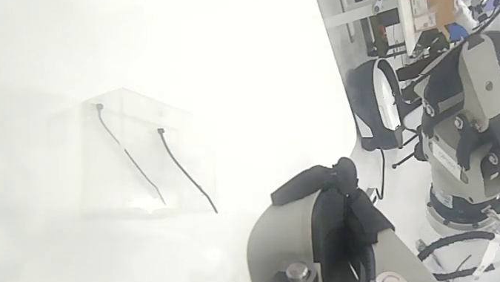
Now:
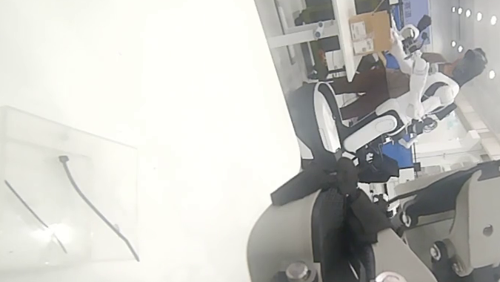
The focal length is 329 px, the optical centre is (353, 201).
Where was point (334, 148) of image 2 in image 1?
[394, 125]
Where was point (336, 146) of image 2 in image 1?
[396, 124]
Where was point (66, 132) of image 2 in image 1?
[161, 109]
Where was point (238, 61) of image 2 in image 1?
[296, 42]
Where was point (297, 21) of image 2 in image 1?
out of view
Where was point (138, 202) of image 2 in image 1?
[216, 168]
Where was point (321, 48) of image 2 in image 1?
[381, 23]
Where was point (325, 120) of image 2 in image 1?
[385, 97]
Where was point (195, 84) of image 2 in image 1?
[259, 65]
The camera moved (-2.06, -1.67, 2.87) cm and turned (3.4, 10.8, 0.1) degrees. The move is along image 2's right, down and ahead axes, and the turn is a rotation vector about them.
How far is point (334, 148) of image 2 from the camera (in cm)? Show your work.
Match in image 1: (394, 125)
Lens distortion: small
With the camera's turn undone = (394, 125) rotated by (-3.4, -10.8, -0.1) degrees = (331, 146)
Shift in x = 331 - 334 = -3 px, too small to triangulate
Depth: about 244.7 cm
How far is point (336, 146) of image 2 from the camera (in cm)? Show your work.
Match in image 1: (396, 124)
Lens distortion: small
With the camera's turn undone = (396, 124) rotated by (-3.4, -10.8, -0.1) degrees = (333, 145)
Shift in x = 333 - 336 = -3 px, too small to triangulate
Depth: about 248.4 cm
